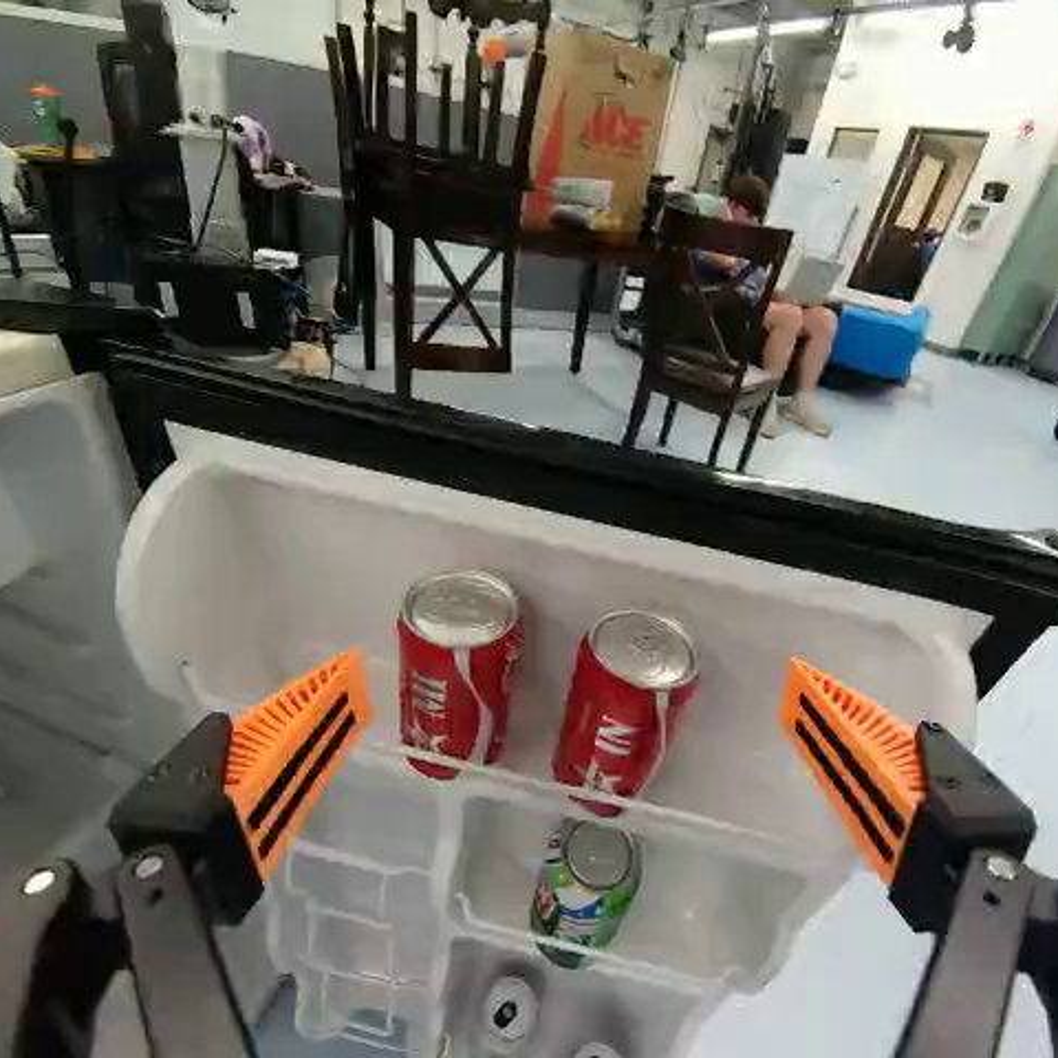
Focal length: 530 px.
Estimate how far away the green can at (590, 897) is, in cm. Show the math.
Real span ≈ 6.0 cm
Edge pixels: (538, 883), (630, 908)
Span in the image = √((630 − 538)² + (908 − 883)²) = 95 px
Distance = focal length × real span / span in the image = 530 × 6.0 / 95 = 33.5 cm
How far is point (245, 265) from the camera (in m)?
1.26
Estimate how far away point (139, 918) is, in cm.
9.2
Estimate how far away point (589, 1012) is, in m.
0.55
